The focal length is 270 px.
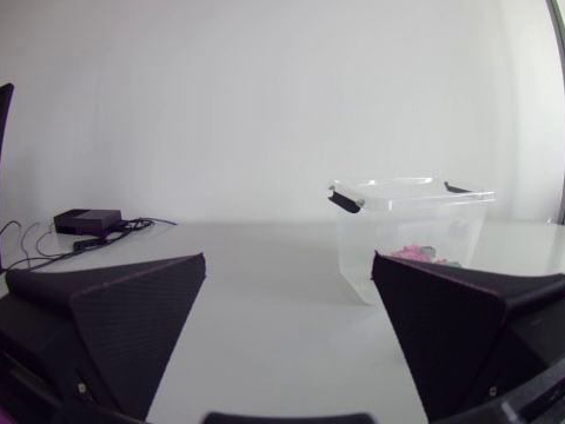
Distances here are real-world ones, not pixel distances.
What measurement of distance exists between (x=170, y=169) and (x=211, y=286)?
473mm

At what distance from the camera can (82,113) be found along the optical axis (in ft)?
2.360

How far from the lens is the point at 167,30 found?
0.659 metres

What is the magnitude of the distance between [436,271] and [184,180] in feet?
2.662

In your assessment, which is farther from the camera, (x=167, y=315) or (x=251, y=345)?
(x=251, y=345)

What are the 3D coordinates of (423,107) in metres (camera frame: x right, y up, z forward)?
(0.457, 0.331, 0.732)

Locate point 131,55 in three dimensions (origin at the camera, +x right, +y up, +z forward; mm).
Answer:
(-514, 510, 676)

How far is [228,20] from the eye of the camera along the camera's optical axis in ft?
2.159

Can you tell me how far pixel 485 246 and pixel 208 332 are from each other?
2.209 ft

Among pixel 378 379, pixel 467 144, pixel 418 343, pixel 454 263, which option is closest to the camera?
pixel 418 343

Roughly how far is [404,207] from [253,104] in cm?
56.7

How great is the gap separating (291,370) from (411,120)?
777 mm

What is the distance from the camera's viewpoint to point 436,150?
2.518 feet

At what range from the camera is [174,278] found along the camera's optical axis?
81mm

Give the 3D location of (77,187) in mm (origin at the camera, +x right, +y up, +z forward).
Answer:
(-777, 74, 788)

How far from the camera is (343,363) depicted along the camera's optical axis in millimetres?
280

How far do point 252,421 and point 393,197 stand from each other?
1.544 ft

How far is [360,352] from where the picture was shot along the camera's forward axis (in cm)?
29.4

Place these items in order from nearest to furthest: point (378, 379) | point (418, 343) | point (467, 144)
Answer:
point (418, 343), point (378, 379), point (467, 144)

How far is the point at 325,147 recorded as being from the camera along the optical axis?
0.766 metres

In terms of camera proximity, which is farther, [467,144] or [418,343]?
[467,144]

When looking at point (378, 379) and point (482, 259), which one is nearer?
point (378, 379)

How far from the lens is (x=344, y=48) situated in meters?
0.686
